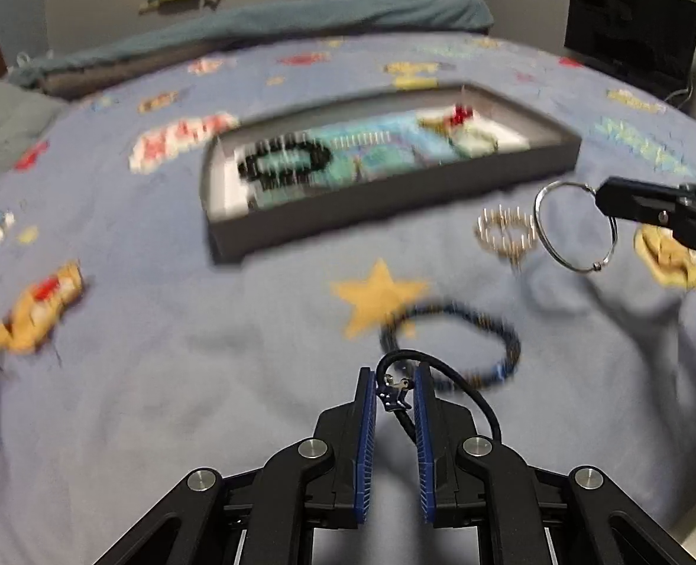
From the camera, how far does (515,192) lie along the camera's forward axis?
0.791 feet

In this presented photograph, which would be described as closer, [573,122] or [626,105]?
[573,122]

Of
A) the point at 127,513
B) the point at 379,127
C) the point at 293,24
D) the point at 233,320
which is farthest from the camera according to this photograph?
the point at 293,24

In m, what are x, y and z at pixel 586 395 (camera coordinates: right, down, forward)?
(0.112, 0.054, 0.140)

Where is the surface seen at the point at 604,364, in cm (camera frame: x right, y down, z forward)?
(12.9, 4.2, 14.8)

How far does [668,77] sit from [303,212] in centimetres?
164.0

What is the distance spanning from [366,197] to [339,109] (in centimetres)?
19.3

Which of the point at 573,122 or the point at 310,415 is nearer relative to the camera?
the point at 310,415

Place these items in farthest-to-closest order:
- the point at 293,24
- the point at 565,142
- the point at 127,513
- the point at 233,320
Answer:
the point at 293,24 → the point at 565,142 → the point at 233,320 → the point at 127,513

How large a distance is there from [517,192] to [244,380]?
0.220 metres

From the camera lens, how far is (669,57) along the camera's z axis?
0.803 metres

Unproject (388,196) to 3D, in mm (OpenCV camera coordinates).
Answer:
(25, -54, 224)

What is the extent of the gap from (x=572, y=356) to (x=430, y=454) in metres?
0.125

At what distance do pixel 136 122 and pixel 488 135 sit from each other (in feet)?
1.828

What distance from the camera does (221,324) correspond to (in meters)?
0.178

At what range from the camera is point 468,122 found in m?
0.353

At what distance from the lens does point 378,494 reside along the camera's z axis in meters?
0.127

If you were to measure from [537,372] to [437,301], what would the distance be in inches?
2.47

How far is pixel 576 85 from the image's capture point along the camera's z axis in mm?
537

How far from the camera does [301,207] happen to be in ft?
0.689

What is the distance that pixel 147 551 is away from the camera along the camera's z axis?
0.046 meters

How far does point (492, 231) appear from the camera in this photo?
0.694ft
